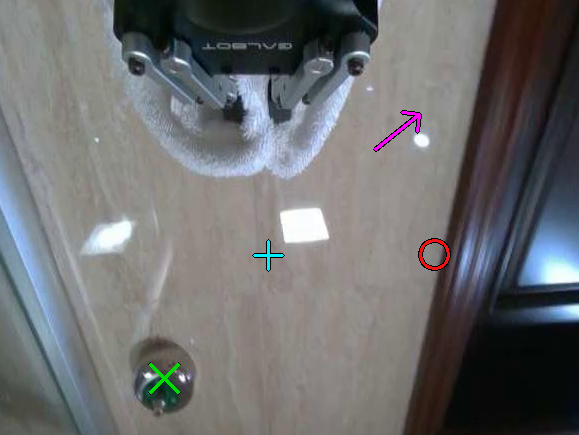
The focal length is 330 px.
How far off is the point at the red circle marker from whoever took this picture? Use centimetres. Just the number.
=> 39.8
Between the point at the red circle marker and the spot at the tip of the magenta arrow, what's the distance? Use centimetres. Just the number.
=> 13.7
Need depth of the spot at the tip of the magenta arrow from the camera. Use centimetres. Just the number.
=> 33.2
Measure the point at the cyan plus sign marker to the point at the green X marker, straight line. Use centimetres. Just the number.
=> 17.9
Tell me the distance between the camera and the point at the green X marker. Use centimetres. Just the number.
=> 40.1
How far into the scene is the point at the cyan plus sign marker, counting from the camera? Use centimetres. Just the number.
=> 37.9
